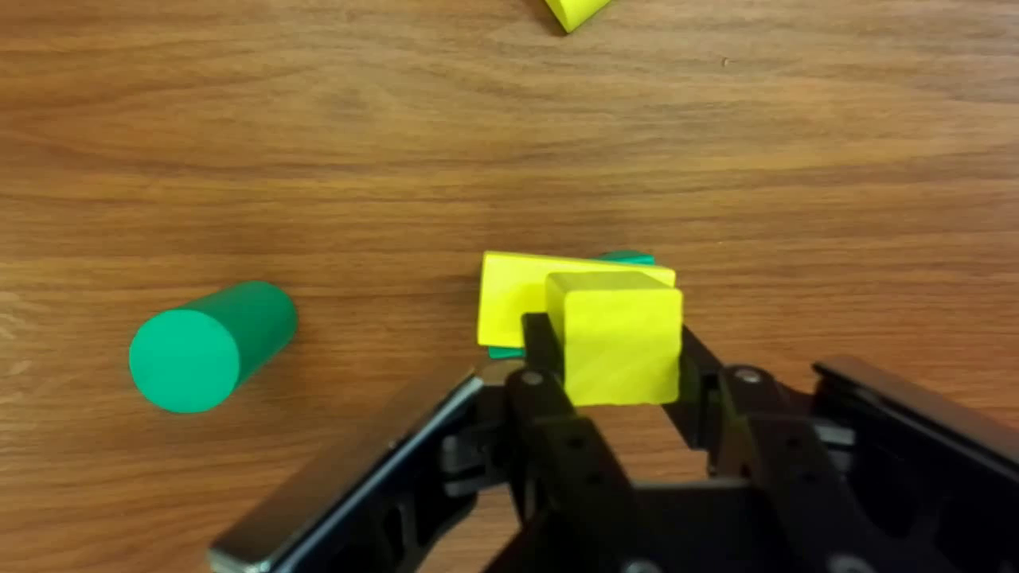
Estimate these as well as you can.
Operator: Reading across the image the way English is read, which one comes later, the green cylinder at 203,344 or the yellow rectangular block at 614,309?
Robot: The yellow rectangular block.
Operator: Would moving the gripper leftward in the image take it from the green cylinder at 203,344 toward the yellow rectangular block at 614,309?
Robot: No.
